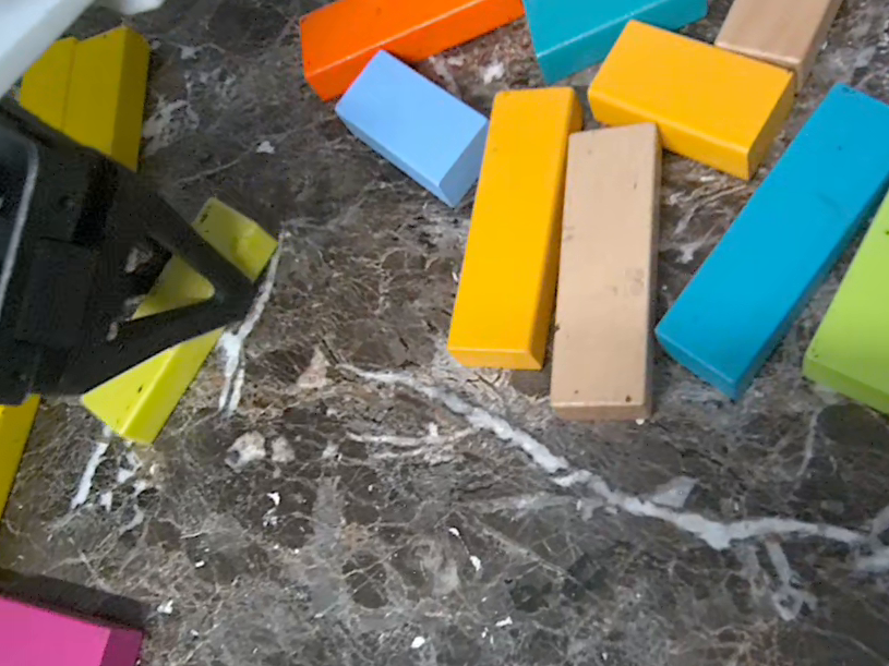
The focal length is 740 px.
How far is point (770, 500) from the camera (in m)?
0.212
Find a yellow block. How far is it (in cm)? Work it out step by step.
Position in the image: (515, 227)
Endpoints: (493, 367), (540, 88)
Span in the image = sqrt((540 - 493)^2 + (367 - 88)^2) = 283 px
Physical span: about 9.3 cm
Depth = focal length * physical span / span in the image = 740 * 9.3 / 283 = 24.3 cm
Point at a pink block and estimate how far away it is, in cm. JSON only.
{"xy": [57, 658], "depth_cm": 25.4}
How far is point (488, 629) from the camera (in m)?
0.227
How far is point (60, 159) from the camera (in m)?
0.188
